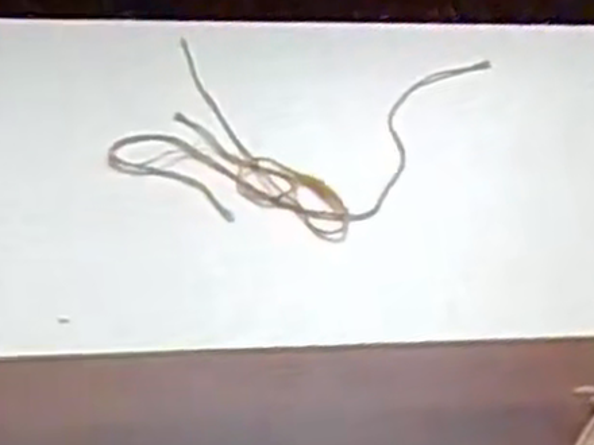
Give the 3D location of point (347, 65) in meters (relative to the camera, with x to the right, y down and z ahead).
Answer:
(0.032, -0.100, 0.646)

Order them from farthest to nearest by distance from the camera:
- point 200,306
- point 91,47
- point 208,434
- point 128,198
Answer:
point 91,47
point 128,198
point 200,306
point 208,434

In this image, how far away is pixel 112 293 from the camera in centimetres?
45.9

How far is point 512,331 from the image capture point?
0.479m

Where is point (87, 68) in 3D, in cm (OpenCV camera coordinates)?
(-12.7, -9.4, 60.6)

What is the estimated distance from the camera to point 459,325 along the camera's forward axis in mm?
476

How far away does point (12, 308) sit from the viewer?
0.446 m

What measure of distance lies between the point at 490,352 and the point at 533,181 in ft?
0.459

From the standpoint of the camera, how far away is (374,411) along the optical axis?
438 mm

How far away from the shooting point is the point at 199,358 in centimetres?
44.2

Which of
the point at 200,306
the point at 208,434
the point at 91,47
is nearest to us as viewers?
the point at 208,434

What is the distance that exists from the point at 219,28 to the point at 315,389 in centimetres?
29.3

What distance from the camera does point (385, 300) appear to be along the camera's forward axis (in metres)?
0.480

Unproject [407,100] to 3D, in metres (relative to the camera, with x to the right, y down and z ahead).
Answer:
(0.067, -0.074, 0.617)

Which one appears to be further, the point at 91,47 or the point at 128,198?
the point at 91,47

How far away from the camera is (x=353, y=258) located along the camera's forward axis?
49.7cm

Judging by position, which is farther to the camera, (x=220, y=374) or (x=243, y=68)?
(x=243, y=68)

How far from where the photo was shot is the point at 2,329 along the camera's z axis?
0.434 meters

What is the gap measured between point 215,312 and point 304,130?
0.639 ft

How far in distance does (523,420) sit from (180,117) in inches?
10.01

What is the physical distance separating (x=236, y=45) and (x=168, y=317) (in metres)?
0.246

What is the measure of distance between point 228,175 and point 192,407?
155mm
